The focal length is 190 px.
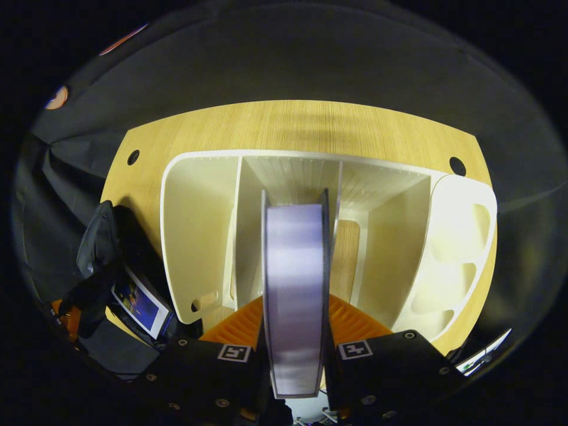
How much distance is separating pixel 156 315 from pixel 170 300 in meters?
0.078

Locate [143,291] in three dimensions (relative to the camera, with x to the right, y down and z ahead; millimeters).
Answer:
(-301, 186, 290)

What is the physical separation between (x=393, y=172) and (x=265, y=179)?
0.404 feet

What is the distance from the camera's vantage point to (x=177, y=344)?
0.195ft

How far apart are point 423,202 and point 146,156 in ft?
1.966

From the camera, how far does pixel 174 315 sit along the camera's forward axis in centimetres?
28.0

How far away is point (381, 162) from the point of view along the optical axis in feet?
0.429

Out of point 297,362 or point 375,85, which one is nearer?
point 297,362

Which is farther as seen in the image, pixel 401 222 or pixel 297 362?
pixel 401 222

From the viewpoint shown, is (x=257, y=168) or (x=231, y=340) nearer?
(x=231, y=340)

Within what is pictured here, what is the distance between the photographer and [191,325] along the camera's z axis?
304 mm

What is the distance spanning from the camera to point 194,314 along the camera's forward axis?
0.718ft

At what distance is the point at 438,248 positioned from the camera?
0.426ft

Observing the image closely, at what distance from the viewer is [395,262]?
0.182 m

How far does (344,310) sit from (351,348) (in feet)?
0.166

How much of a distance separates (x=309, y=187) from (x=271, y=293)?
13.8 centimetres

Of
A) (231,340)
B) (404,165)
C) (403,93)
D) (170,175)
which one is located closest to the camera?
(231,340)

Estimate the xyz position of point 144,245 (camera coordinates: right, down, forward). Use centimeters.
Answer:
(-32.0, 8.0, 34.5)

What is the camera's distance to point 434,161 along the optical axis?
29.4 centimetres

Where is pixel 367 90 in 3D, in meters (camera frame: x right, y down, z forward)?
(0.152, -0.259, 0.259)

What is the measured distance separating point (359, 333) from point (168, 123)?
61.5cm

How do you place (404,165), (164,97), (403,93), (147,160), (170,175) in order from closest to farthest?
1. (404,165)
2. (170,175)
3. (403,93)
4. (164,97)
5. (147,160)

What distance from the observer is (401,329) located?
13.3 cm
